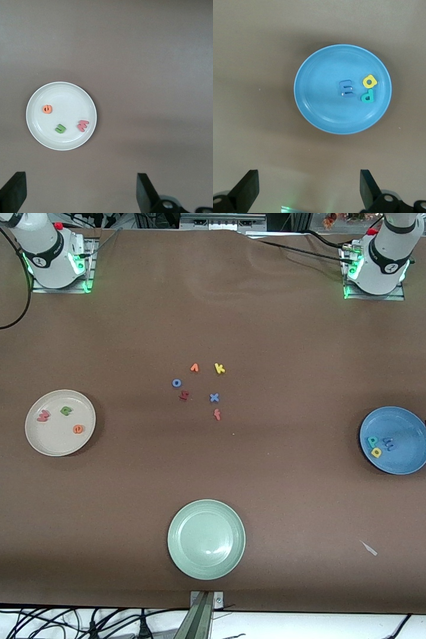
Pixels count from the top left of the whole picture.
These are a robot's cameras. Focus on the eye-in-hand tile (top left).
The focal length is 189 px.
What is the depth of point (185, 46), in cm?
51.8
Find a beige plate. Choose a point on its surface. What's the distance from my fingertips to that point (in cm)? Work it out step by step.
Where the fingertips would meet: pixel (83, 177), depth: about 16.4 cm
Beige plate: pixel (39, 130), depth: about 55.3 cm
Ahead = object depth - fingertip depth = 55.3 - 16.4 = 38.9 cm
Right of the fingertips: about -15.5 cm
Down from the fingertips: about 0.3 cm
Total distance = sqrt(ahead^2 + right^2 + down^2) = sqrt(38.9^2 + (-15.5)^2 + 0.3^2) = 41.9 cm
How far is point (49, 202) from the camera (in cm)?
60.6
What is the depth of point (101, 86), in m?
0.538
